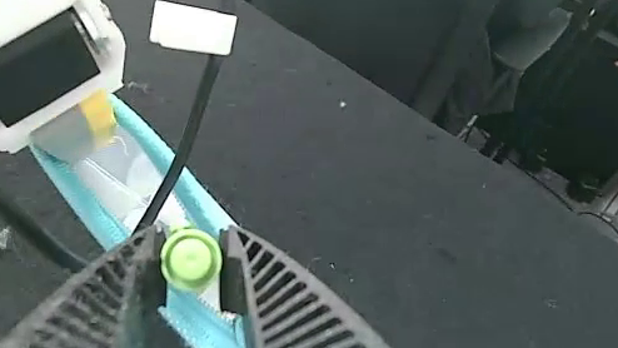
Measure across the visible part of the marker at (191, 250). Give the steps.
Physical span ≈ 1.3 cm
Opposite edges: (184, 289), (196, 229)
Apparent span = √((196 - 184)² + (289 - 229)²) = 61 px
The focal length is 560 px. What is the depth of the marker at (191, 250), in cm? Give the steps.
Distance = focal length × physical span / apparent span = 560 × 1.3 / 61 = 11.9 cm
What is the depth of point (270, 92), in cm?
48.2
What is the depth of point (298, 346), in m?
0.092
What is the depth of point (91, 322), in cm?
9.6
